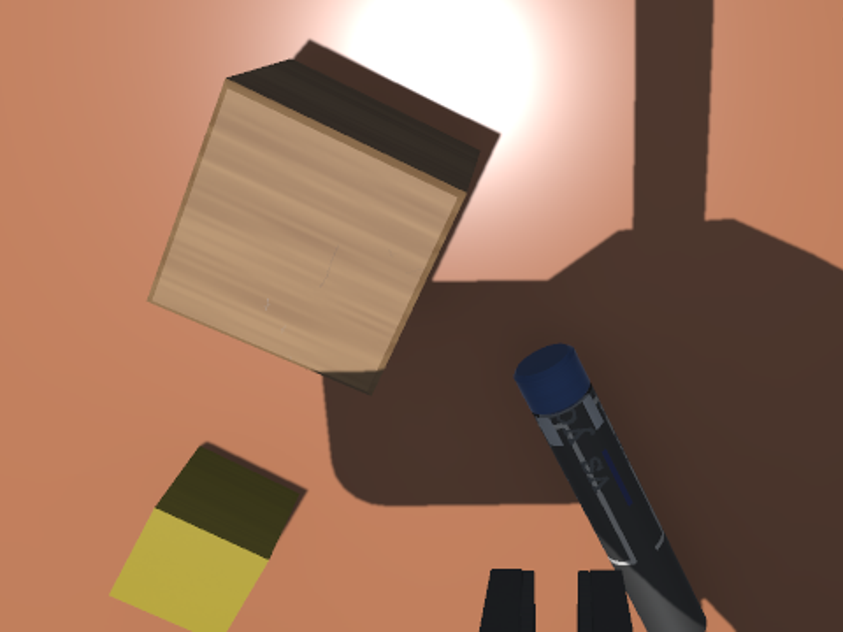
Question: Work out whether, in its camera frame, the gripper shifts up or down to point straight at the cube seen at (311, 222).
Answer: up

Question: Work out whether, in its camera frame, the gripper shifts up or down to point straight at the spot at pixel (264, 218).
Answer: up

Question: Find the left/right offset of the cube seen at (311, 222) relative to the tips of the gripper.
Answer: left: 0.041 meters

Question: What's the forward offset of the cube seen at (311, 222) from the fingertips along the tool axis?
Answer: 0.016 meters

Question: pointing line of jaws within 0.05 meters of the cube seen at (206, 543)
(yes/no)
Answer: no

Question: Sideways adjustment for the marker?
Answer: right: 0.012 meters

